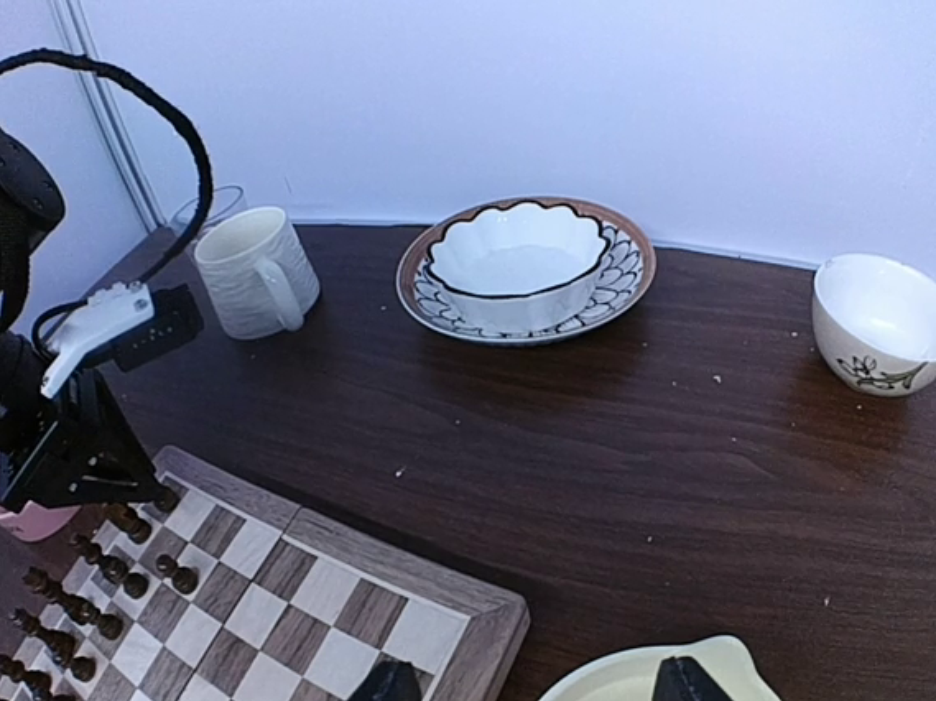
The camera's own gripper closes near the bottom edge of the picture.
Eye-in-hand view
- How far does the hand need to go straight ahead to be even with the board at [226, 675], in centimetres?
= 9.0
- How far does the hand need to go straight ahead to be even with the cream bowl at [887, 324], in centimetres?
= 29.3
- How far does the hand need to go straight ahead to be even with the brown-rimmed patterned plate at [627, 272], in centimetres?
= 36.3
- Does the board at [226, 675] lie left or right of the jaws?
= left
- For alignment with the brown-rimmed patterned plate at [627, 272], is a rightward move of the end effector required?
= yep
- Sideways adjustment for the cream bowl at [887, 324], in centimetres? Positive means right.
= +27.3
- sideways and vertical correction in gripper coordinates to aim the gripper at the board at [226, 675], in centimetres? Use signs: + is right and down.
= (-15.6, +13.9)
